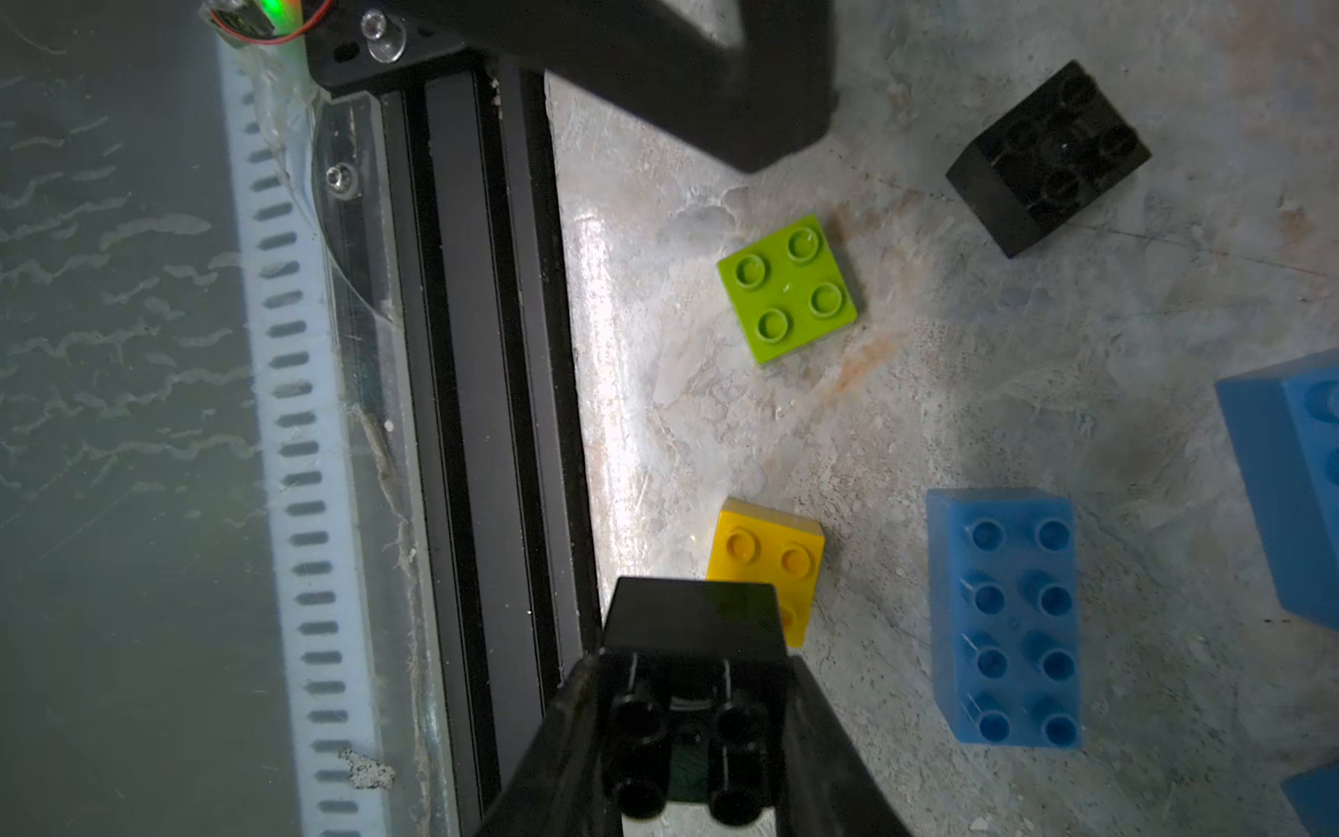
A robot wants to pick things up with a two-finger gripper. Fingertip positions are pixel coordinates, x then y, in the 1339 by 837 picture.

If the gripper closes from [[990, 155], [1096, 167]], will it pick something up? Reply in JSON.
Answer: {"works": false, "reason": "too_narrow"}

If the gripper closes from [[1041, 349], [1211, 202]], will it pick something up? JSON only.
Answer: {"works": false, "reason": "misses"}

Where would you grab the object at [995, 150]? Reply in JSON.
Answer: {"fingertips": [[950, 236], [1131, 94]]}

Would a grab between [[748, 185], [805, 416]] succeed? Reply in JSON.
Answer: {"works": true}

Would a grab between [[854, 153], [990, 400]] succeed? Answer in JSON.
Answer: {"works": false, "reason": "misses"}

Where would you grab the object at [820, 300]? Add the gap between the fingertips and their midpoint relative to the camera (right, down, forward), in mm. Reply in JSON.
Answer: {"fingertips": [[704, 338], [867, 259]], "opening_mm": 53, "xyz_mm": [32, -33, 147]}

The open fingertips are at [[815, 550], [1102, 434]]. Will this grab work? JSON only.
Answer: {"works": false, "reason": "blocked"}

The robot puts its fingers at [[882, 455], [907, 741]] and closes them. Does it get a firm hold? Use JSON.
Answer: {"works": false, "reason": "slips"}

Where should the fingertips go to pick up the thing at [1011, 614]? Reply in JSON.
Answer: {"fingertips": [[895, 600], [1094, 602]]}

